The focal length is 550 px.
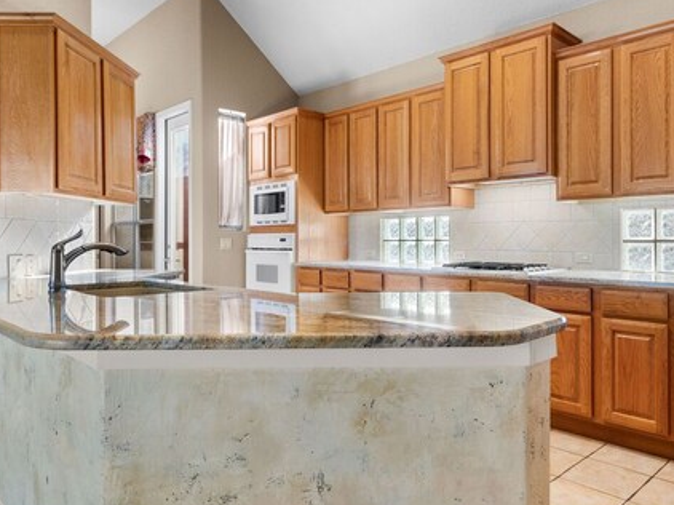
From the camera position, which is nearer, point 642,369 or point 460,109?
point 642,369

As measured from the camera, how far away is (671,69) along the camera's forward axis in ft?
9.29

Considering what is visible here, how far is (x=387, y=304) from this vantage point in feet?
4.93

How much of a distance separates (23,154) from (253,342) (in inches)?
93.8

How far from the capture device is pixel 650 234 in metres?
3.25

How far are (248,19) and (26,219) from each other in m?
3.28

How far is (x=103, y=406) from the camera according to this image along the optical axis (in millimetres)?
1229

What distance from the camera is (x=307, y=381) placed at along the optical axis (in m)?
1.18

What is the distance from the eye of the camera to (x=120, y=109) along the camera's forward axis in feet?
11.4

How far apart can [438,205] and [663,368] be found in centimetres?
208

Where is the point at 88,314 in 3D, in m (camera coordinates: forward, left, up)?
(1.46, 0.62, -0.15)

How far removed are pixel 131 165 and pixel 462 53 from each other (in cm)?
238

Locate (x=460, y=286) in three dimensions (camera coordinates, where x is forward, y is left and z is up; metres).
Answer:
(3.62, -0.84, -0.23)

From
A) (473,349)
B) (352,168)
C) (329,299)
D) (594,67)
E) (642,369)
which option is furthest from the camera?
(352,168)

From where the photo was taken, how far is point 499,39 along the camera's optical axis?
3828 mm

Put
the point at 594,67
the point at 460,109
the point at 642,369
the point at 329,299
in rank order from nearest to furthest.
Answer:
1. the point at 329,299
2. the point at 642,369
3. the point at 594,67
4. the point at 460,109

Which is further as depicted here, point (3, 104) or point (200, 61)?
point (200, 61)

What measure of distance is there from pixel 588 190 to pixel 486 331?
251 cm

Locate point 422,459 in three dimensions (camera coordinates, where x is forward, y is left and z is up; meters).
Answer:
(1.18, -0.19, -0.45)

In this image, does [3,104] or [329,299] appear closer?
[329,299]

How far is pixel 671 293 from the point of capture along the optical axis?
2.58 meters

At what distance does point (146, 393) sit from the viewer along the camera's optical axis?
1224 mm

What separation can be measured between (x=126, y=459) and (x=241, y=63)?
5.06m
